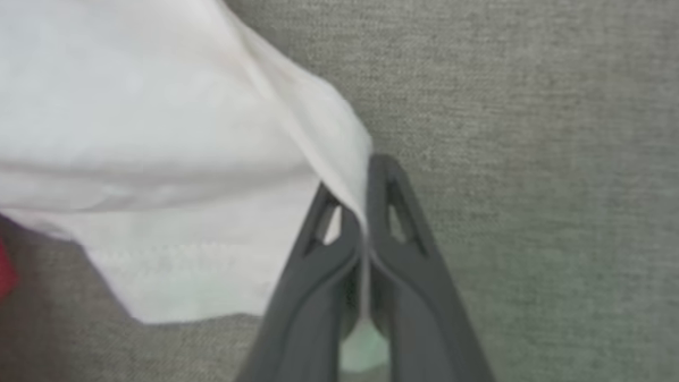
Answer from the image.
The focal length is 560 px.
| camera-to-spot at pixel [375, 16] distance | 139 millimetres. |
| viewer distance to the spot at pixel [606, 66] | 132 millimetres. |
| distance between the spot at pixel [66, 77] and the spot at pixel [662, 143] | 132 millimetres. |
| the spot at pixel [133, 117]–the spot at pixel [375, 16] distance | 67 millimetres. |
